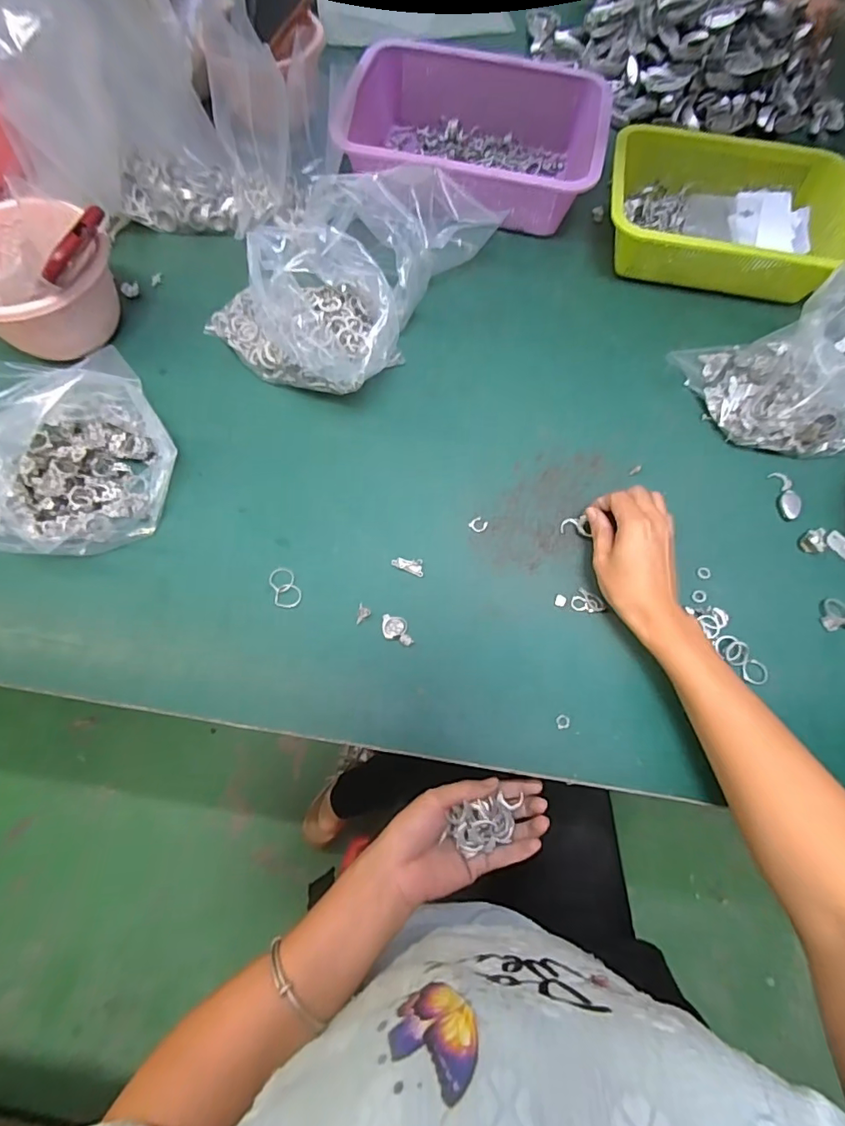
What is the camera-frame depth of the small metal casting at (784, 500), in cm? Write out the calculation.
Edges: (777, 472), (792, 521)
True span parallel to the image plane ~ 5.0 cm
Span in the image = sqrt((792 - 777)**2 + (521 - 472)**2) = 51 px
Focal length ~ 510 px
Depth = focal length * true span / span in the image = 510 * 5.0 / 51 = 50.0 cm
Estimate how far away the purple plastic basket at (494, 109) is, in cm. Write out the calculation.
Edges: (339, 98), (605, 164)
True span parallel to the image plane ~ 33.3 cm
Span in the image = sqrt((605 - 339)**2 + (164 - 98)**2) = 274 px
Depth = focal length * true span / span in the image = 510 * 33.3 / 274 = 62.0 cm
